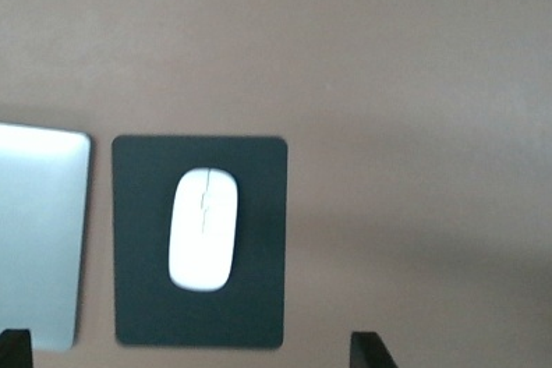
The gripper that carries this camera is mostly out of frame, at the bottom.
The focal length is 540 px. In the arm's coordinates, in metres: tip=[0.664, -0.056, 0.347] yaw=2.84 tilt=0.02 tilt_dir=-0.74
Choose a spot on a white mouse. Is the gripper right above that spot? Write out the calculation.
White mouse: pixel (207, 201)
Spot straight below the gripper: (219, 194)
Error right in the image ≈ -0.012 m
Error up in the image ≈ -0.007 m
Image right, in the arm's axes = (cos(yaw), sin(yaw)) = (cos(2.84), sin(2.84)) = (-0.955, 0.297)
Image up, in the arm's axes = (-sin(yaw), cos(yaw)) = (-0.297, -0.955)
Move = error right · image right + error up · image up = -0.012 · (-0.955, 0.297) + (-0.007) · (-0.297, -0.955) = (0.014, 0.003) m
Target = tip + move = (0.664, -0.056) + (0.014, 0.003) = (0.678, -0.053) m
Distance to move = √(0.014² + 0.003²) = 0.014 m
Lined up (within 0.02 m)? 0.014 < 0.02, so yes
